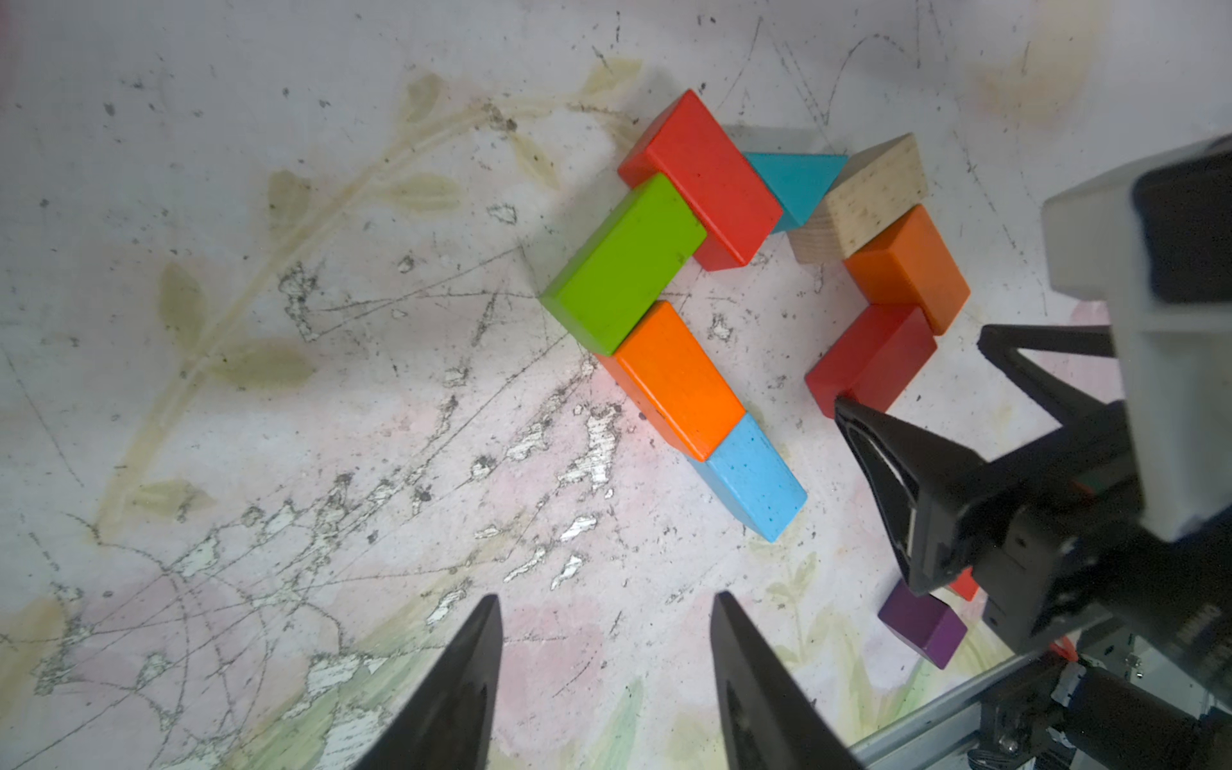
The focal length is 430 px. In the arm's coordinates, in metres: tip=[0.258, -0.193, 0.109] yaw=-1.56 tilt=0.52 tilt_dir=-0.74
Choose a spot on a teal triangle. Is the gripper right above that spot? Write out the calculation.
Teal triangle: pixel (797, 178)
Spot straight below the gripper: (526, 480)
Offset right in the image ≈ 0.109 m
Offset up in the image ≈ 0.118 m
Image right, in the arm's axes = (cos(yaw), sin(yaw)) = (cos(-1.56), sin(-1.56)) = (0.011, -1.000)
Image up, in the arm's axes = (-sin(yaw), cos(yaw)) = (1.000, 0.011)
Move = offset right · image right + offset up · image up = 0.109 · (0.011, -1.000) + 0.118 · (1.000, 0.011) = (0.119, -0.108) m
New position = tip + move = (0.258, -0.193) + (0.119, -0.108) = (0.377, -0.301) m
Length of the move = √(0.119² + (-0.108)²) = 0.161 m
Lined up (within 0.02 m)? 0.161 ≥ 0.02, so no
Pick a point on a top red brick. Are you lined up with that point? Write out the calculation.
Top red brick: pixel (686, 148)
Spot straight below the gripper: (526, 480)
Offset right in the image ≈ 0.056 m
Offset up in the image ≈ 0.122 m
Image right, in the arm's axes = (cos(yaw), sin(yaw)) = (cos(-1.56), sin(-1.56)) = (0.011, -1.000)
Image up, in the arm's axes = (-sin(yaw), cos(yaw)) = (1.000, 0.011)
Move = offset right · image right + offset up · image up = 0.056 · (0.011, -1.000) + 0.122 · (1.000, 0.011) = (0.123, -0.055) m
New position = tip + move = (0.258, -0.193) + (0.123, -0.055) = (0.381, -0.248) m
Length of the move = √(0.123² + (-0.055)²) = 0.135 m
Lined up (within 0.02 m)? 0.135 ≥ 0.02, so no
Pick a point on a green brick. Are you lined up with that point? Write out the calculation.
Green brick: pixel (626, 263)
Spot straight below the gripper: (526, 480)
Offset right in the image ≈ 0.033 m
Offset up in the image ≈ 0.083 m
Image right, in the arm's axes = (cos(yaw), sin(yaw)) = (cos(-1.56), sin(-1.56)) = (0.011, -1.000)
Image up, in the arm's axes = (-sin(yaw), cos(yaw)) = (1.000, 0.011)
Move = offset right · image right + offset up · image up = 0.033 · (0.011, -1.000) + 0.083 · (1.000, 0.011) = (0.083, -0.032) m
New position = tip + move = (0.258, -0.193) + (0.083, -0.032) = (0.341, -0.225) m
Length of the move = √(0.083² + (-0.032)²) = 0.089 m
Lined up (within 0.02 m)? 0.089 ≥ 0.02, so no
